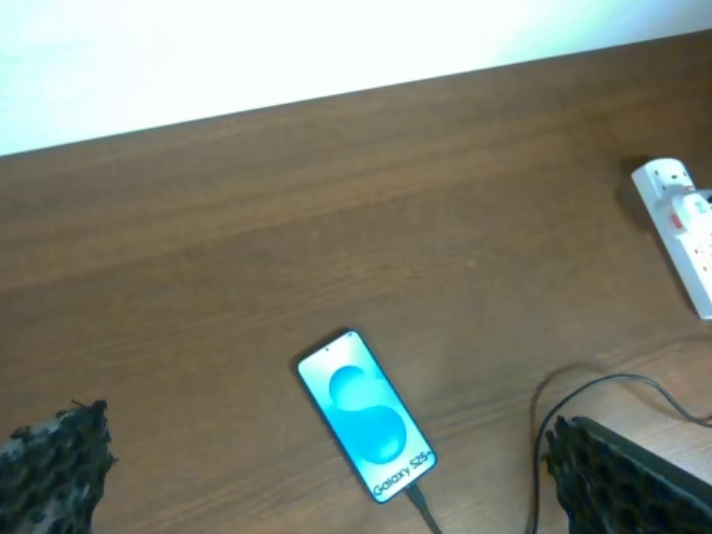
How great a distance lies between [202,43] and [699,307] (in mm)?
640

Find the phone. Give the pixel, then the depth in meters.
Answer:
(365, 416), 0.480 meters

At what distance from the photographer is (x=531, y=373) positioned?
0.535m

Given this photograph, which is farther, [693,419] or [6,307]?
[693,419]

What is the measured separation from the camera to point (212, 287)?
49.7 cm

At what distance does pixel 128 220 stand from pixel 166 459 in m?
0.245

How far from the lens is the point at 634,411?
1.787ft

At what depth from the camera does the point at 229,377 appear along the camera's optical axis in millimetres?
474

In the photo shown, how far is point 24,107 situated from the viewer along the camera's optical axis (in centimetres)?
44.5

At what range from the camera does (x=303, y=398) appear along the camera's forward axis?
48.1 cm

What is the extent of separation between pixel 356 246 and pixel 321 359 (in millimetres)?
133

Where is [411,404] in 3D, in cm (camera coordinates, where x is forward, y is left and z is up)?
(49.9, -5.7, -14.2)

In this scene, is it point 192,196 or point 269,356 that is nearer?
point 269,356

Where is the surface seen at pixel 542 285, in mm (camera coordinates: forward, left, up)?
(571, -217, -22)

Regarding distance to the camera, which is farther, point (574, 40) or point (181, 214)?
point (574, 40)

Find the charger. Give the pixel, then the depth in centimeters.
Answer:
(424, 511), 47.0 centimeters

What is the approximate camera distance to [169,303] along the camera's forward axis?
0.484 meters

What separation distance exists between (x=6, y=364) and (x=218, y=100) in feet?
1.125

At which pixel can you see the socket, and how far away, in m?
(694,244), 0.599 m

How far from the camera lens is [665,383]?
56.3 centimetres
